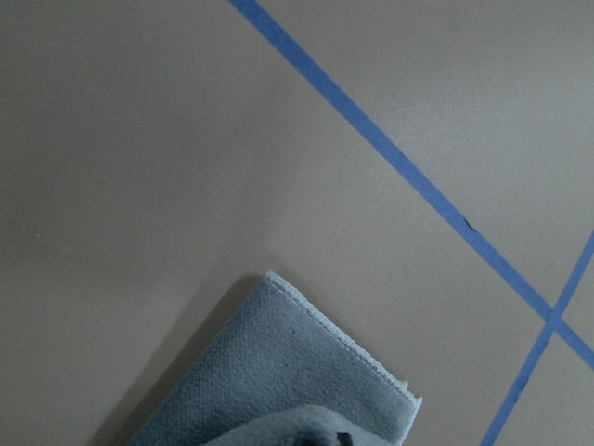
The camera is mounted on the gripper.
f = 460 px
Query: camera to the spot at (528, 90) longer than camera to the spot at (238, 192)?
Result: yes
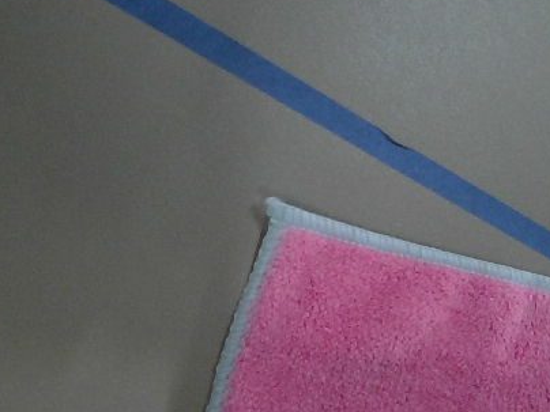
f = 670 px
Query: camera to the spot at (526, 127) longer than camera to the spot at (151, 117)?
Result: yes
